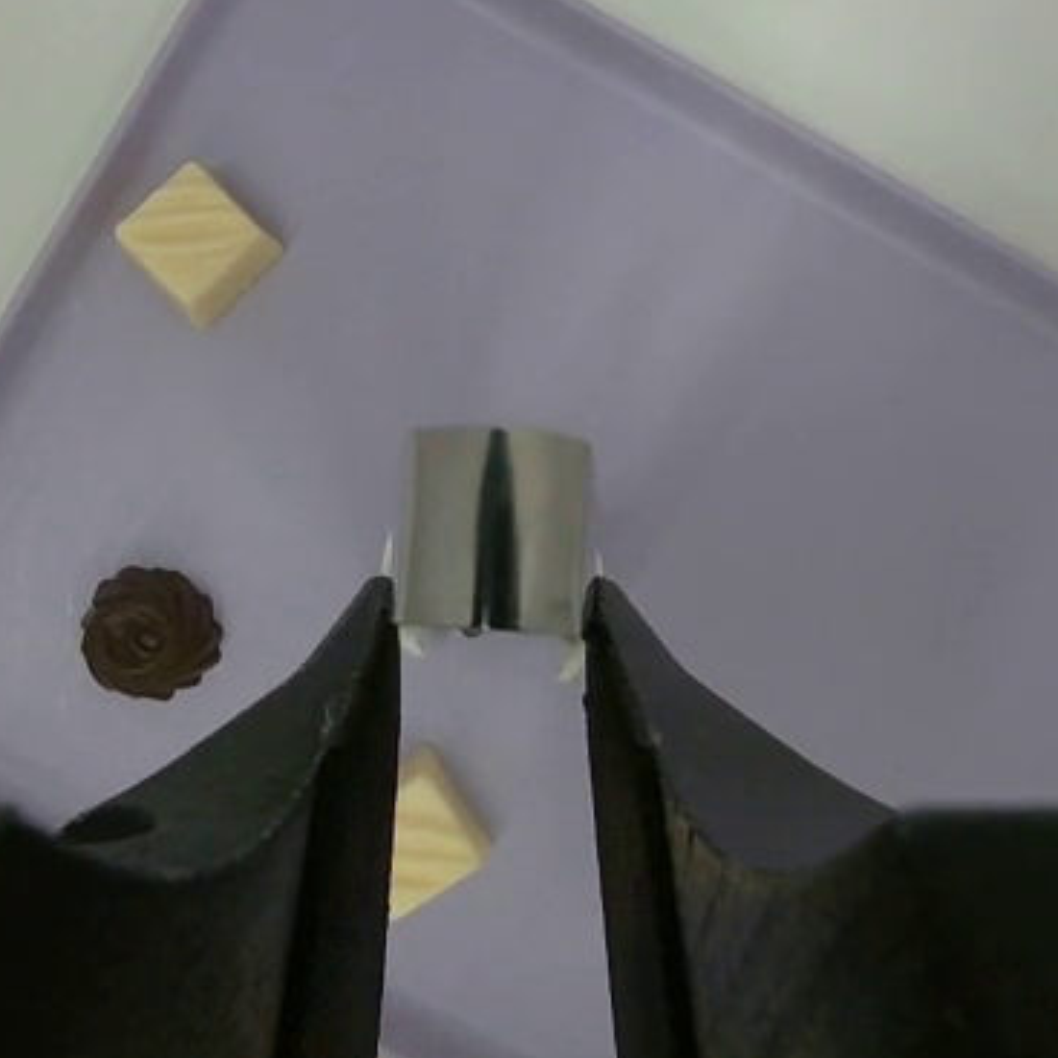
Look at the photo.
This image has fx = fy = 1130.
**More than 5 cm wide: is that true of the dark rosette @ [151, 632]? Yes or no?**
No

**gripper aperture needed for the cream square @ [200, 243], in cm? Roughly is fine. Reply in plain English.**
roughly 3 cm

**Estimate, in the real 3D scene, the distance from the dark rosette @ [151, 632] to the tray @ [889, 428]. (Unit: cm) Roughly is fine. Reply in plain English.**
Somewhere around 17 cm.

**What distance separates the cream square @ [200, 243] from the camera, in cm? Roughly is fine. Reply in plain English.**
Estimated at 24 cm.

